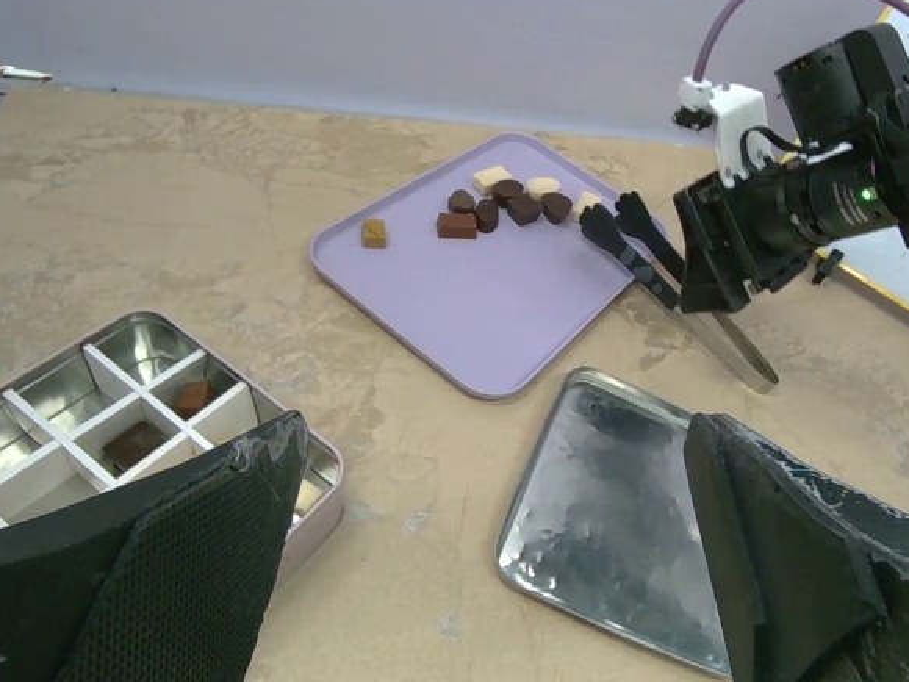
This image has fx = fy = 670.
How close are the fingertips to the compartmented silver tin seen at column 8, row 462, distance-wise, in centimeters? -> My estimate: 38.4 cm.
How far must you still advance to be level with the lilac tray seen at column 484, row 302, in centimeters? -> Roughly 31.4 cm.
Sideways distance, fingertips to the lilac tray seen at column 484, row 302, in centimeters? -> My estimate is 4.5 cm left.
